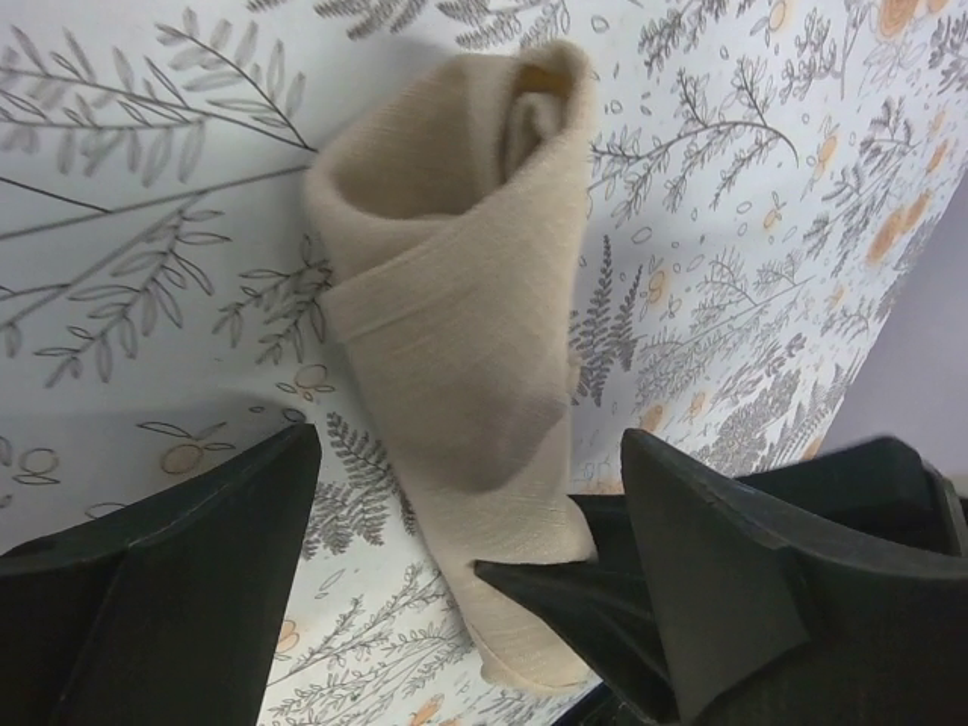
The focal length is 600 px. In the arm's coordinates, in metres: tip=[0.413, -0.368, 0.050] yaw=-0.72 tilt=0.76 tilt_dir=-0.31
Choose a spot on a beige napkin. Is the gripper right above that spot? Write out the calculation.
Beige napkin: at (445, 203)
Going straight down, the gripper lands at: (466, 440)
Error right in the picture ≈ 0.008 m (measured in the arm's xy plane; from this camera angle, the point appears left of the landing spot)
Error up in the picture ≈ 0.054 m
Picture right, in the arm's axes = (cos(yaw), sin(yaw)) = (cos(-0.72), sin(-0.72)) = (0.752, -0.659)
Picture up, in the arm's axes = (-sin(yaw), cos(yaw)) = (0.659, 0.752)
Move = error right · picture right + error up · picture up = 0.008 · (0.752, -0.659) + 0.054 · (0.659, 0.752) = (0.042, 0.035) m
New position = tip + move = (0.413, -0.368) + (0.042, 0.035) = (0.455, -0.333) m
Length of the move = √(0.042² + 0.035²) = 0.055 m
Lined up (within 0.02 m)? 0.055 ≥ 0.02, so no
